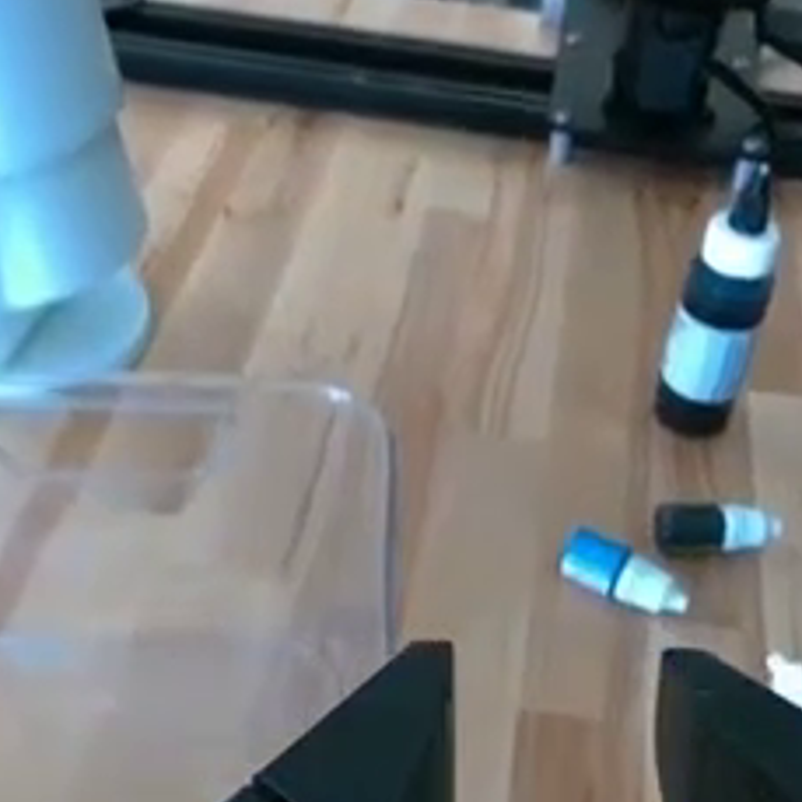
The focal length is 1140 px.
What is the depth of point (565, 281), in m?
0.571
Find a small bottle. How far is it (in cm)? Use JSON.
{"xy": [600, 565], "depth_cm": 42.0}
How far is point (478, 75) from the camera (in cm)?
69.0
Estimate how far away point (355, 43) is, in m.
0.702
